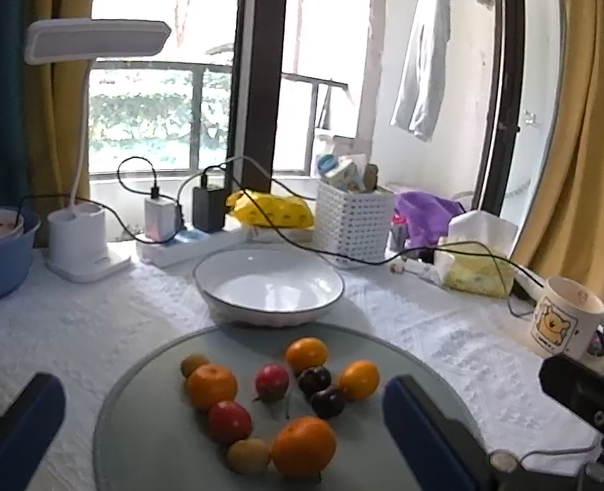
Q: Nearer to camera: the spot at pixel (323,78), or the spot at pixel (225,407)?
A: Going with the spot at pixel (225,407).
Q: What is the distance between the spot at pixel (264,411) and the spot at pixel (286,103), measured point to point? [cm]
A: roughly 226.4 cm
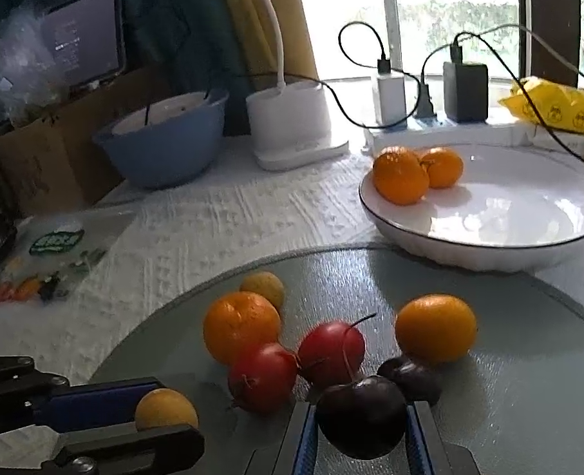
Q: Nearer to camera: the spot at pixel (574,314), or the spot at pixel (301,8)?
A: Going with the spot at pixel (574,314).
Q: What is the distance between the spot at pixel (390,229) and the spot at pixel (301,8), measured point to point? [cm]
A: roughly 33.1 cm
